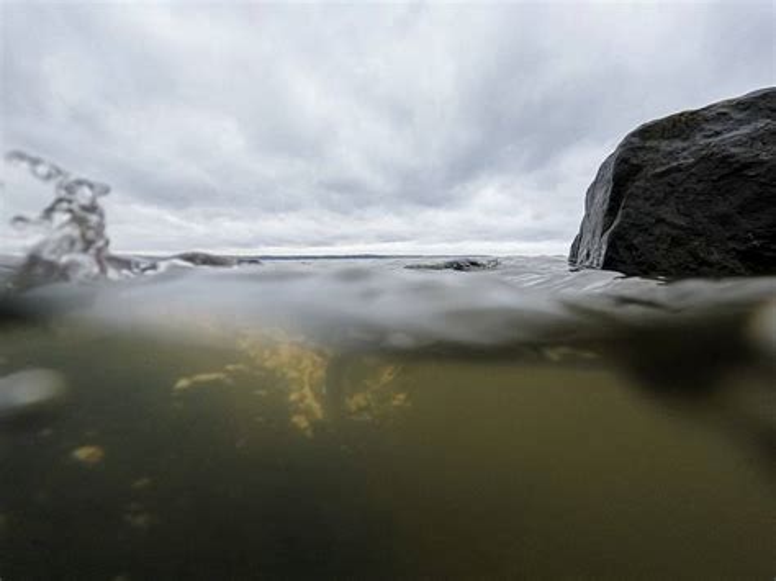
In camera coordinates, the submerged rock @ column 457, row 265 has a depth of 207 centimeters.
